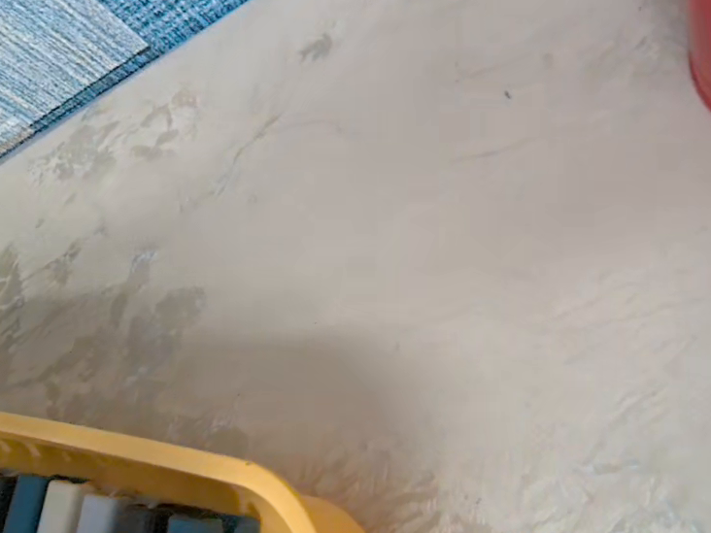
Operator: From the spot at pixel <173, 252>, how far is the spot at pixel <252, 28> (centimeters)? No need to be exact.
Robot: 15 cm.
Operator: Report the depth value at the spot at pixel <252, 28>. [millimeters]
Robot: 426 mm.
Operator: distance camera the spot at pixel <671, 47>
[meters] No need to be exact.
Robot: 0.28 m.
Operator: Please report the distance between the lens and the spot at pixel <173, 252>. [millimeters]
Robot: 402 mm.
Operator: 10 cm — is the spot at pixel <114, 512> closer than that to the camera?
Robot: No.
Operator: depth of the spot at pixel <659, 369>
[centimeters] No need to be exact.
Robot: 24 cm.
